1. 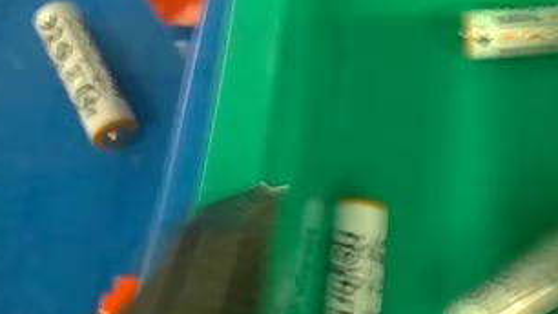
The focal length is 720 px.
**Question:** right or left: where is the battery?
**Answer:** Left

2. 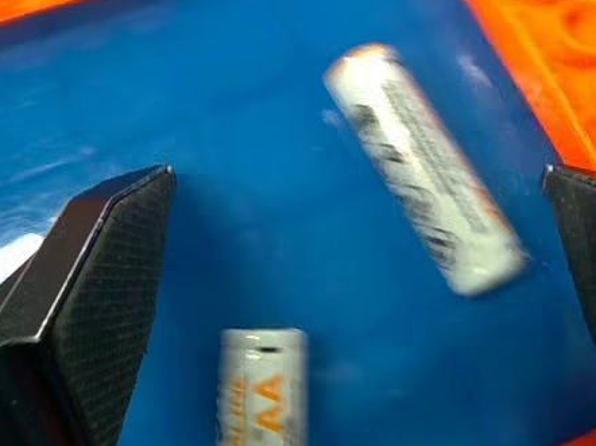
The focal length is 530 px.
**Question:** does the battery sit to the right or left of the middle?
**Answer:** Right

